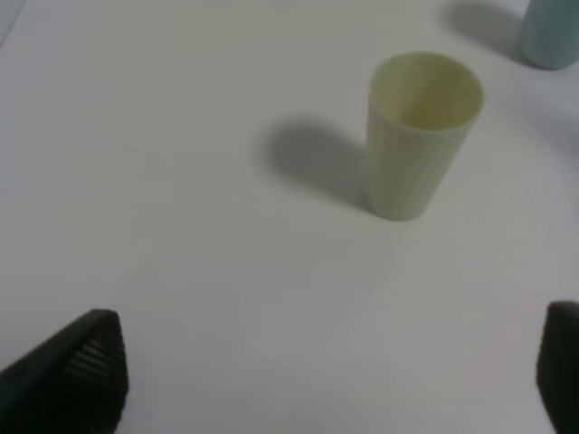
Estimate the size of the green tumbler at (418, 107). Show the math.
Physical size ≈ 10.4 cm
Opposite edges: (368, 197), (447, 56)
Size in the image = √((447 − 368)² + (197 − 56)²) = 162 px
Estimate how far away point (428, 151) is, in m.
0.305
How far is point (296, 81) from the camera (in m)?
0.463
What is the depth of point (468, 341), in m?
0.321
